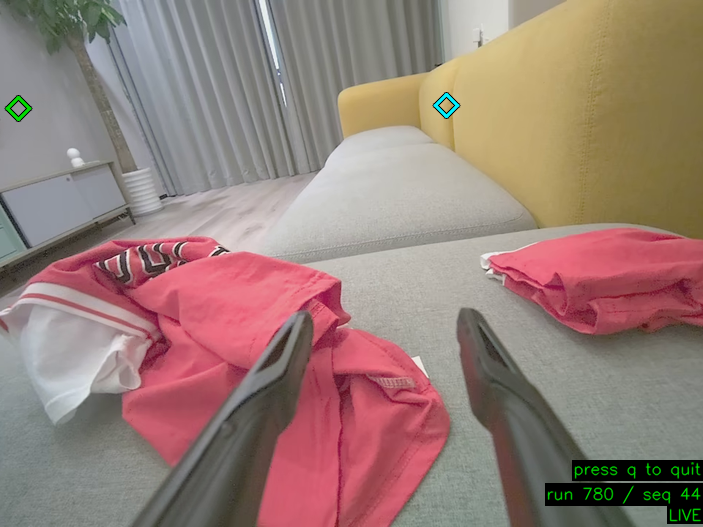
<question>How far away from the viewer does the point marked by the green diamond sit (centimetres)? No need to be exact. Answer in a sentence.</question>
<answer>From the viewpoint of this photo, the point marked by the green diamond is 254 cm away.</answer>
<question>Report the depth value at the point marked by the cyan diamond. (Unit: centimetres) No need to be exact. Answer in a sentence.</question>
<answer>Along the camera's viewing axis, the point marked by the cyan diamond is 160 cm out.</answer>
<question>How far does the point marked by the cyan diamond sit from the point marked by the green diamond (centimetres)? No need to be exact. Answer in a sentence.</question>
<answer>The point marked by the green diamond and the point marked by the cyan diamond sit about 281 cm from each other.</answer>
